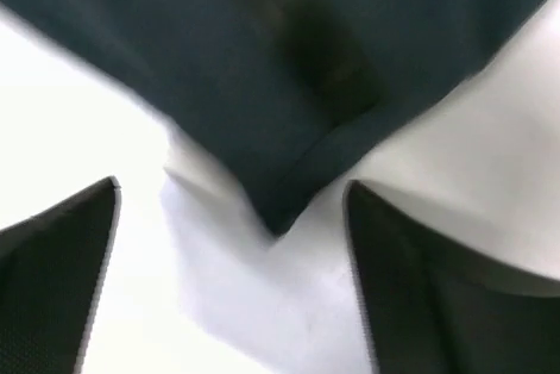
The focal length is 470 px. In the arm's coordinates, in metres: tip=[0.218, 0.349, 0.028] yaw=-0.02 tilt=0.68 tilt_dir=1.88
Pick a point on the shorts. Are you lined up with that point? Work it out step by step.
Shorts: pixel (268, 193)
Where the gripper would land if it went straight down: (238, 180)
Gap right in the picture: about 0.010 m
Gap up in the picture: about -0.004 m
Picture right, in the arm's axes = (cos(yaw), sin(yaw)) = (cos(-0.02), sin(-0.02)) = (1.000, -0.020)
Picture up, in the arm's axes = (-sin(yaw), cos(yaw)) = (0.020, 1.000)
Move = gap right * picture right + gap up * picture up = 0.010 * (1.000, -0.020) + (-0.004) * (0.020, 1.000) = (0.010, -0.004) m
Goal = tip + move = (0.218, 0.349) + (0.010, -0.004) = (0.228, 0.345) m
Distance to move = sqrt(0.010^2 + (-0.004)^2) = 0.011 m
Lined up (within 0.02 m)? 0.011 < 0.02, so yes
